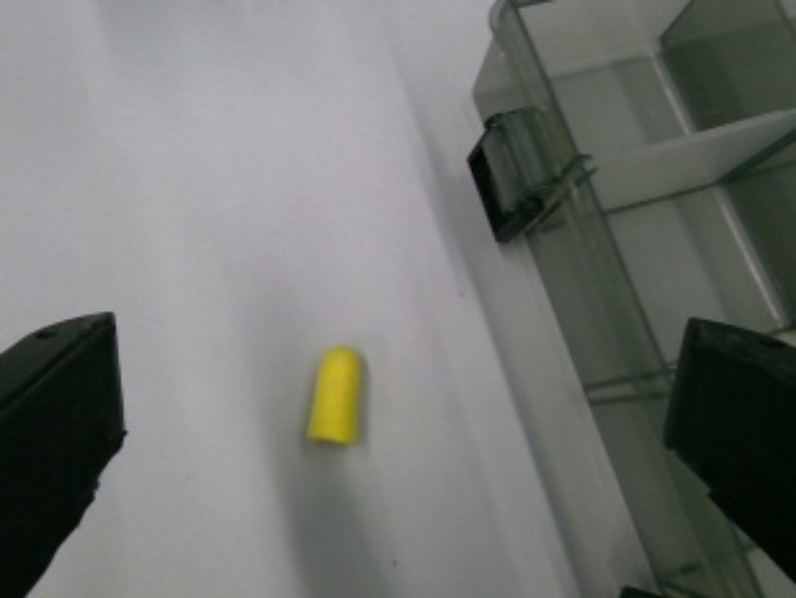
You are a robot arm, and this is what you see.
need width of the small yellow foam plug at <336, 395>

1.2 cm

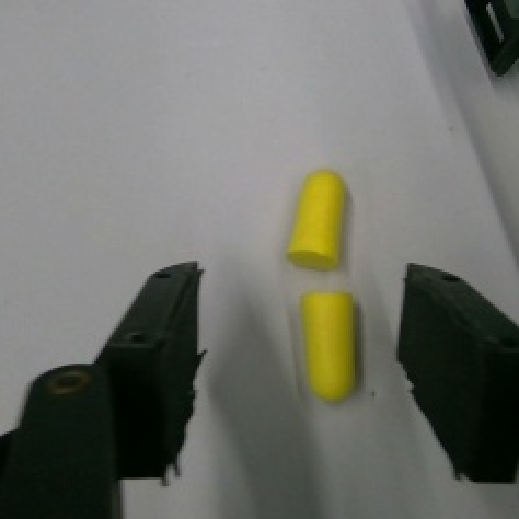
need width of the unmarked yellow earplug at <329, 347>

1.1 cm

